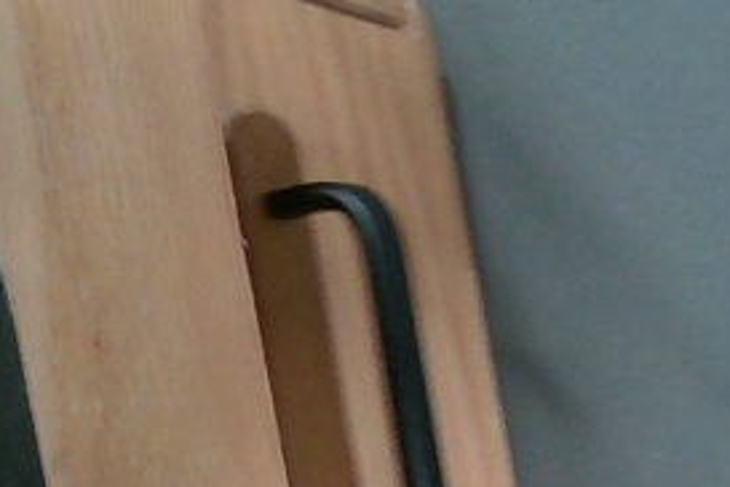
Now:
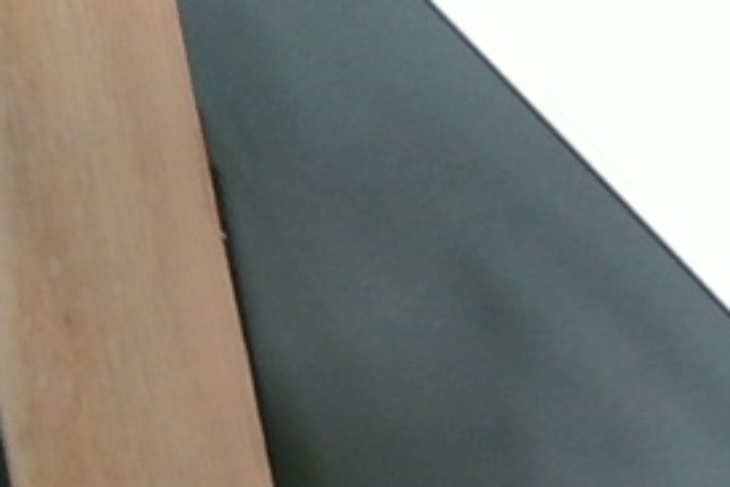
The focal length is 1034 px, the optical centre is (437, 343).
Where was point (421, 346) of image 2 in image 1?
[688, 278]
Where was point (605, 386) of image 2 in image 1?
out of view
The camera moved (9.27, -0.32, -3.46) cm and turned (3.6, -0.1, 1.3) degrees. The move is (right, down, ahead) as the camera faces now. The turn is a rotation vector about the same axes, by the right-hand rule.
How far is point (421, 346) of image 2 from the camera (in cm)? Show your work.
In image 1: (688, 278)
Lens distortion: small
With the camera's turn undone = (688, 278) rotated by (-3.6, 0.1, -1.3) degrees = (689, 337)
Disparity in x = 689 − 421 = 268 px
Pixels from centre = 689 − 437 = 252 px
Depth = (focal length × move right − pixels from centre × move ahead) / disparity = (1034 × 9.27 − 252 × (-3.46)) / 268 = (9585.18 − (-871.92)) / 268 = 10457.1 / 268 = 39.0 cm
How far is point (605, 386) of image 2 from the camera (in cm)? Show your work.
In image 1: out of view, so can't triangulate
Depth by eye ≈ 36.1 cm
